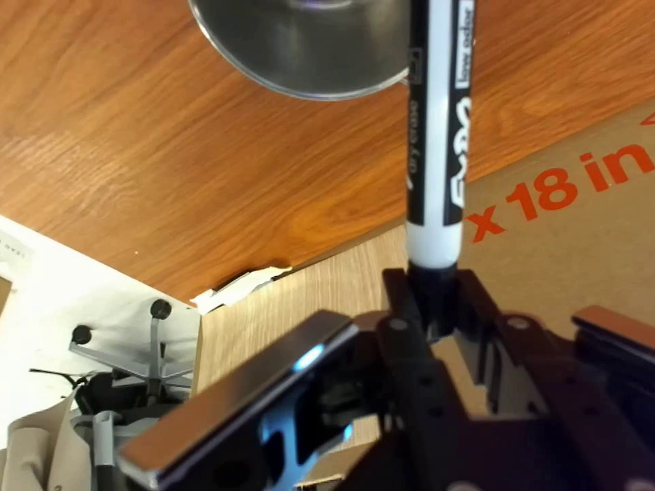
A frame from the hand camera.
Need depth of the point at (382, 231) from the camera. 38.2 centimetres
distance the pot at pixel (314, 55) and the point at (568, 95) 16.2 centimetres
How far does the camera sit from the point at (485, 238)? 32.6 centimetres
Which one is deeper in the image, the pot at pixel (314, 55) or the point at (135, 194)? The point at (135, 194)
